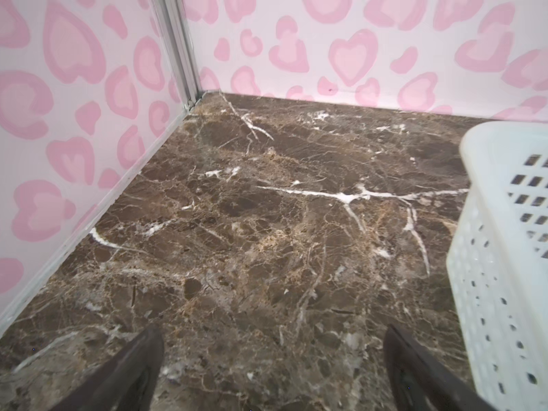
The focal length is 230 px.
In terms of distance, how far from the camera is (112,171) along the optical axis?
328mm

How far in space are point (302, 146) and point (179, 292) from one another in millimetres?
225

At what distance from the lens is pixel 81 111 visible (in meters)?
0.27

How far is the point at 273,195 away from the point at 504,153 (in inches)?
7.46

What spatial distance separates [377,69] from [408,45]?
0.05 meters

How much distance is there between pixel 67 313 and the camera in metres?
0.19

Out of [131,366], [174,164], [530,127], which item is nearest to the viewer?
[131,366]

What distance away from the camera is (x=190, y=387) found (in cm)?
15.5

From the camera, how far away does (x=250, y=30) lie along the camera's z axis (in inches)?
14.70

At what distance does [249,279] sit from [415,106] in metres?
0.38

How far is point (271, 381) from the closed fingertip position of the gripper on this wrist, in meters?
0.09

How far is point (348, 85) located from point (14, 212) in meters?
0.47

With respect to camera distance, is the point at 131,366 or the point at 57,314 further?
the point at 57,314

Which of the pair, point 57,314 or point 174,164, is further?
point 174,164

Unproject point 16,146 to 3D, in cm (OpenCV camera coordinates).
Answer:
(-25.3, -5.4, 22.1)

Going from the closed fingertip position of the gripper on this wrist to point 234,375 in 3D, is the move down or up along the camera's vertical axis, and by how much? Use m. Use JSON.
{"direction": "down", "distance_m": 0.059}

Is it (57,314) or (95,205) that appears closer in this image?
(57,314)

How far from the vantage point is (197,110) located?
0.38 metres

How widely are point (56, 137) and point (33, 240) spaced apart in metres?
0.11

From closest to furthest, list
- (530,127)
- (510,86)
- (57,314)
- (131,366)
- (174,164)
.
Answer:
(131,366) < (530,127) < (57,314) < (174,164) < (510,86)

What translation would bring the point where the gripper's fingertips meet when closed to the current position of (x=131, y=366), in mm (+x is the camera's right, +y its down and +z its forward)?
(-44, -2, -21)

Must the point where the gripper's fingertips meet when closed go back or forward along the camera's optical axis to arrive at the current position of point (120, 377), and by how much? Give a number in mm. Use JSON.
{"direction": "back", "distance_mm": 26}

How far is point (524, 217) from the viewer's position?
0.595 feet

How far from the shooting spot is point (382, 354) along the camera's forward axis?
0.537 feet

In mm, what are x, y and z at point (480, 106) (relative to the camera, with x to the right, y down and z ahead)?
(327, -147, 370)

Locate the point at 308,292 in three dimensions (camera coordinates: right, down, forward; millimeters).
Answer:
(28, 68, 192)

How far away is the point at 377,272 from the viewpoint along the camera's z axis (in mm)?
201
